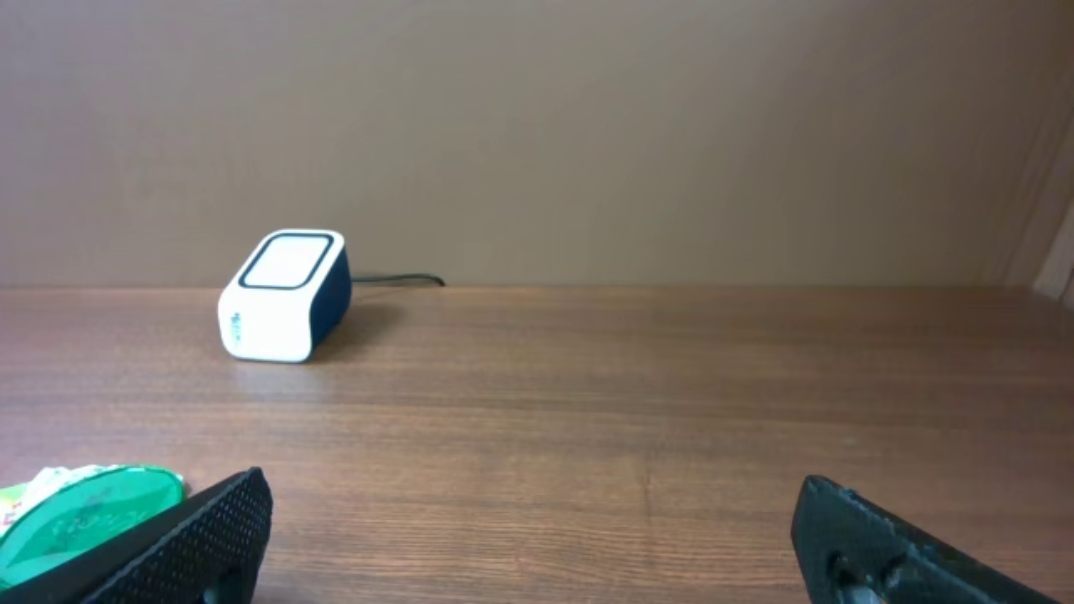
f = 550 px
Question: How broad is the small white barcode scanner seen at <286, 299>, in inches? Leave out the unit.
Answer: 4.5

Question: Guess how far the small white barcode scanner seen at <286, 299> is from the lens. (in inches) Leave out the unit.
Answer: 18.9

